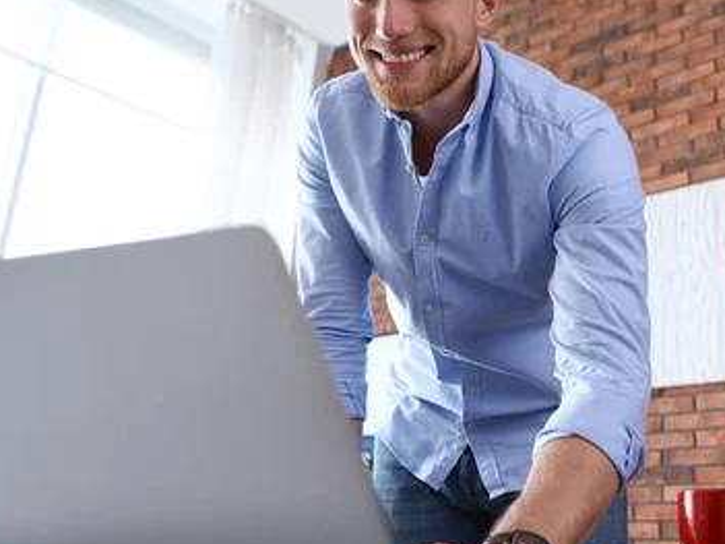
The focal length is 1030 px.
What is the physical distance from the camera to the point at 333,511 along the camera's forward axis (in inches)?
17.2

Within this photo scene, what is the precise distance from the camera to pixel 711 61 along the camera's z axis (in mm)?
3751

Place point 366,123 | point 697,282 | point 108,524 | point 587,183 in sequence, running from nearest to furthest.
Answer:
point 108,524 → point 587,183 → point 366,123 → point 697,282

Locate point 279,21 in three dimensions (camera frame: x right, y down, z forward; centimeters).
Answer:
(-43, -129, 531)

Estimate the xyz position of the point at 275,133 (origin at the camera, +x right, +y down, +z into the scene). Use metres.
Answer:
(-0.44, -0.70, 5.25)

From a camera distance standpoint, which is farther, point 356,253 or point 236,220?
point 236,220

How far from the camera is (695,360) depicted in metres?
3.54

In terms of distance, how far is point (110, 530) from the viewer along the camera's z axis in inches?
21.8

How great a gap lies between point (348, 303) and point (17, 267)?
944 mm

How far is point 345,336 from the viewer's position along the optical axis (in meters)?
1.43

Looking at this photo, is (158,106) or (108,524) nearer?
(108,524)

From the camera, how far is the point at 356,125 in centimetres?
142

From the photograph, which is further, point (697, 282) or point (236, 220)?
point (236, 220)

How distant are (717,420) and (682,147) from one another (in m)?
1.02

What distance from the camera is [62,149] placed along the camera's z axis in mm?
4689

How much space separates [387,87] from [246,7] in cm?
406

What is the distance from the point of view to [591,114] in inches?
49.3

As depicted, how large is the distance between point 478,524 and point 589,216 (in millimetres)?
447

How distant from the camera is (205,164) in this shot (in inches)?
194

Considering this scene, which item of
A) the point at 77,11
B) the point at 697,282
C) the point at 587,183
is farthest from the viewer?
the point at 77,11

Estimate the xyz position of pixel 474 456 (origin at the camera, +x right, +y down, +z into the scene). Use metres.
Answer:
(0.14, 0.23, 1.31)

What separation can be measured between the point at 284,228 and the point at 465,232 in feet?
13.1

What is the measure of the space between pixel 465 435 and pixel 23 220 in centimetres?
354
